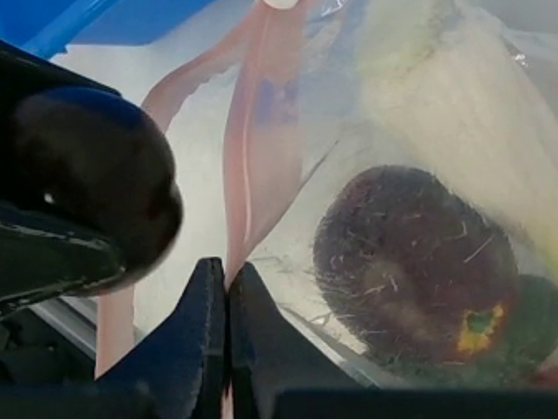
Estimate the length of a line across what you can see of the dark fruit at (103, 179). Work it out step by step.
Real size ≈ 5.9 cm
Opposite edges: (7, 117), (178, 228)
Size in the image = √((178 - 7)² + (228 - 117)²) = 204 px
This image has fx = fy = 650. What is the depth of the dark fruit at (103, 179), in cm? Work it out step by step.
Distance from the camera = focal length × real size / size in the image = 650 × 5.9 / 204 = 18.8 cm
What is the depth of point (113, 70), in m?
0.541
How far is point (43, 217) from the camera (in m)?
0.166
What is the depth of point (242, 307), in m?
0.112
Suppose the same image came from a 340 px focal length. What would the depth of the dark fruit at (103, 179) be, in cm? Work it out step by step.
Distance from the camera = focal length × real size / size in the image = 340 × 5.9 / 204 = 9.8 cm
